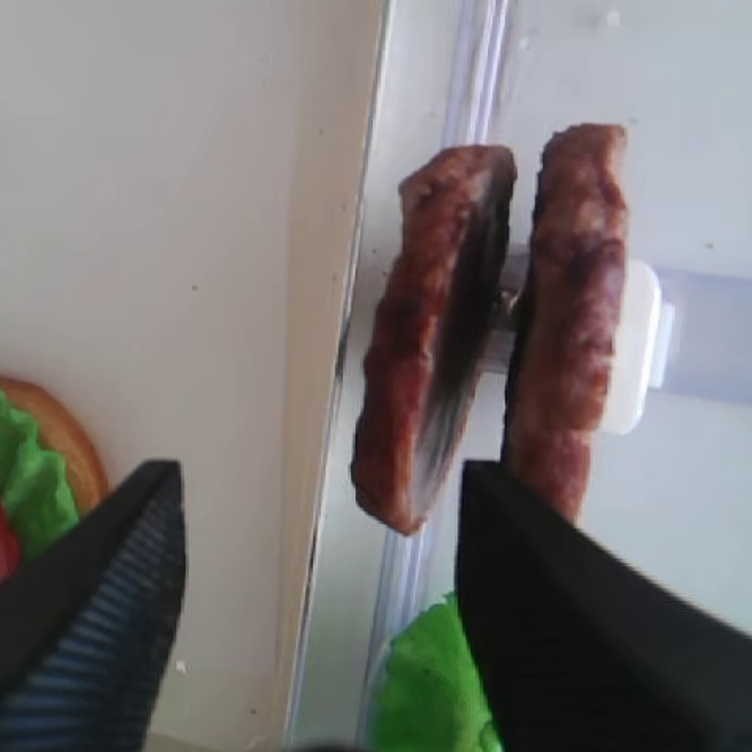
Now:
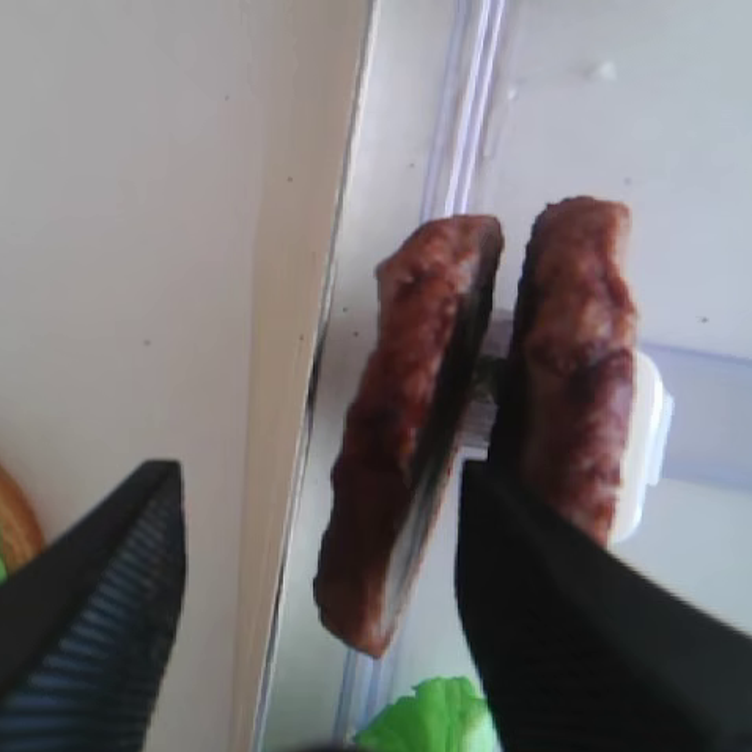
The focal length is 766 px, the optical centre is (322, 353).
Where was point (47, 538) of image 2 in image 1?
[107, 471]
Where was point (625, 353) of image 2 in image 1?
[617, 242]
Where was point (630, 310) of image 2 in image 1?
[621, 208]
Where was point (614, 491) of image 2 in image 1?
[608, 360]
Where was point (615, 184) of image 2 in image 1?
[619, 118]
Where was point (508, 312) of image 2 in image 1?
[524, 245]
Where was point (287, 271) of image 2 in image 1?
[319, 217]
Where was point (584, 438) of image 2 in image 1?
[580, 314]
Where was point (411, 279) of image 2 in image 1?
[429, 191]
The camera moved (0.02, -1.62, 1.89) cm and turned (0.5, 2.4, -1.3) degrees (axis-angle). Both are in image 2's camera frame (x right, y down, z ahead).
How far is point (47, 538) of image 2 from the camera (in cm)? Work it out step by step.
Same point in image 1: (107, 471)
Lens distortion: small
With the camera's turn undone = (107, 471) rotated by (-0.5, -2.4, 1.3) degrees = (69, 474)
Shift in y = 474 - 538 = -64 px
Pixels from centre = 474 - 353 = 121 px
Depth = (focal length × move down - pixels from centre × move ahead) / shift = (766 × (-1.62) - 121 × 1.89) / (-64) = (-1240.92 - 228.69) / (-64) = -1469.61 / (-64) = 23.0 cm
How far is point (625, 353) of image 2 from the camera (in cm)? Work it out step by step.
Same point in image 1: (617, 242)
Lens distortion: small
With the camera's turn undone = (617, 242) rotated by (-0.5, -2.4, 1.3) degrees = (583, 257)
Shift in y = 257 - 353 = -96 px
Pixels from centre = 257 - 353 = -96 px
Depth = (focal length × move down - pixels from centre × move ahead) / shift = (766 × (-1.62) - (-96) × 1.89) / (-96) = (-1240.92 - (-181.44)) / (-96) = -1059.48 / (-96) = 11.0 cm
